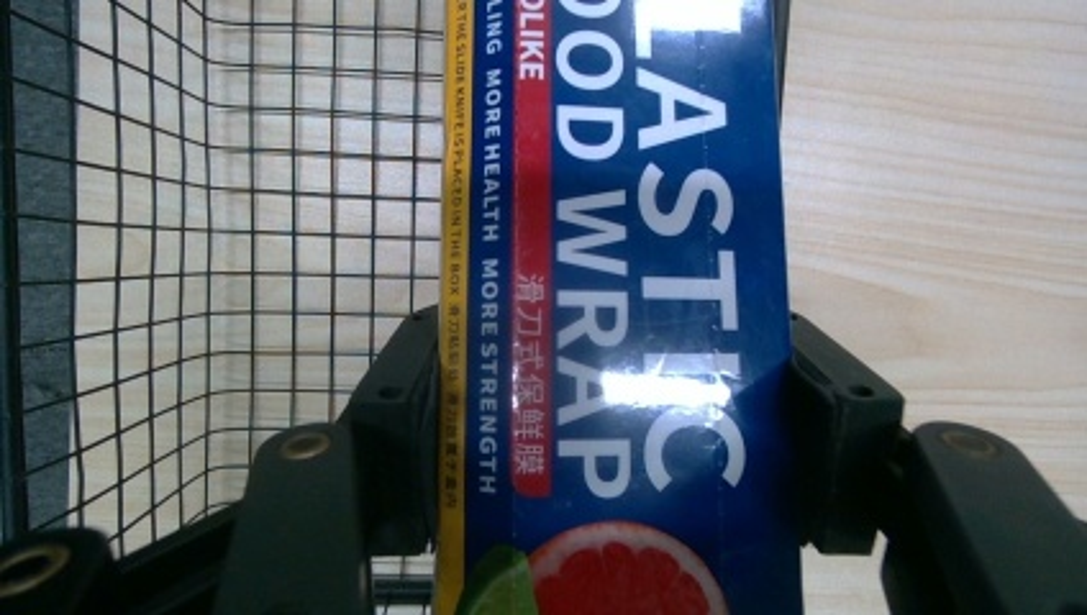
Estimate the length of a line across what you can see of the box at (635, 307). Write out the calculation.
Real size ≈ 4.7 cm
Edges: (442, 307), (785, 307)
Size in pixels = 785 − 442 = 343 px
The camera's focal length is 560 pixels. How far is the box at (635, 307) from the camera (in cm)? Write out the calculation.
Distance = focal length × real size ÷ size in pixels = 560 × 4.7 ÷ 343 = 7.7 cm
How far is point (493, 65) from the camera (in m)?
0.078
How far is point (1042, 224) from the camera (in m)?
0.197
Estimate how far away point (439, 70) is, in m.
0.180
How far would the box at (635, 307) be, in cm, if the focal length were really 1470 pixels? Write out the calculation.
Distance = focal length × real size ÷ size in pixels = 1470 × 4.7 ÷ 343 = 20.1 cm
